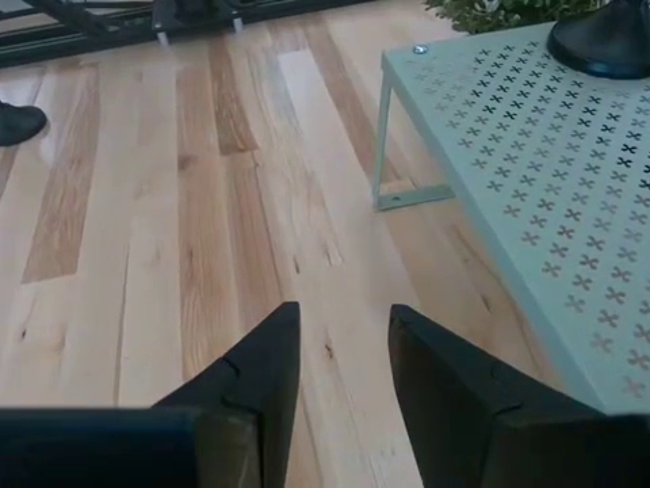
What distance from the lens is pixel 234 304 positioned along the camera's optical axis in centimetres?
32.5

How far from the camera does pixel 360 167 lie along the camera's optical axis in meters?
0.414

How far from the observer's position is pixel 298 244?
359 millimetres

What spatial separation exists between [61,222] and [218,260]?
0.524ft

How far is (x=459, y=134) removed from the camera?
0.224 m

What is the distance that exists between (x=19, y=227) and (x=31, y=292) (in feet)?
0.272

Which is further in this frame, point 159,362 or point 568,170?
point 159,362

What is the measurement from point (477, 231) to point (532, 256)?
2.7 centimetres

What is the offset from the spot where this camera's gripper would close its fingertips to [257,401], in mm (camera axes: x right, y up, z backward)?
(-15, -3, 49)

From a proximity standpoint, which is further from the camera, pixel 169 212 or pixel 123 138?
pixel 123 138

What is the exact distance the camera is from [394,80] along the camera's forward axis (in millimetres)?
269

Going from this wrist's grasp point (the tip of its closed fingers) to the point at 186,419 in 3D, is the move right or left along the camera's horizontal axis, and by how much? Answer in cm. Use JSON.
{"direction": "left", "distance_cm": 1.7}

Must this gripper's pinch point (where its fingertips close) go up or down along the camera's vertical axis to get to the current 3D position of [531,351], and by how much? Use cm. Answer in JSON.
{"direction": "down", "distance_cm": 5.2}

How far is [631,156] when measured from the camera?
0.689 feet

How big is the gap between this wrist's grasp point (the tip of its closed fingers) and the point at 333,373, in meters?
0.192

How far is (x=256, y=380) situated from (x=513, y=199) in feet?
0.537

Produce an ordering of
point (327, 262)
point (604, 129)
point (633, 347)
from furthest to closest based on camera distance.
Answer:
point (327, 262)
point (604, 129)
point (633, 347)

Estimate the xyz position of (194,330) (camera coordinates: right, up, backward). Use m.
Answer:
(-0.094, -0.062, -0.312)

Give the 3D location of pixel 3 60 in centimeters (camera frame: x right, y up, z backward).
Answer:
(-43.4, 24.8, -56.8)

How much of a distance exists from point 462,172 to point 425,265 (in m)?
0.143

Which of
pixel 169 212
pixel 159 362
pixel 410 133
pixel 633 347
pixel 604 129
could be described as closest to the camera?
pixel 633 347

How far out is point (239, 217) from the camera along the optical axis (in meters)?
0.380

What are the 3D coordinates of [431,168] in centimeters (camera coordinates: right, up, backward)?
(9.6, 6.8, -40.6)

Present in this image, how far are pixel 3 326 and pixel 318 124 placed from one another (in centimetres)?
33.4

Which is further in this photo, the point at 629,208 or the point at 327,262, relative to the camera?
the point at 327,262

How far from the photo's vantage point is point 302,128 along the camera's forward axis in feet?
1.495

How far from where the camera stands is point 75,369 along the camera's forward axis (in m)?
0.296
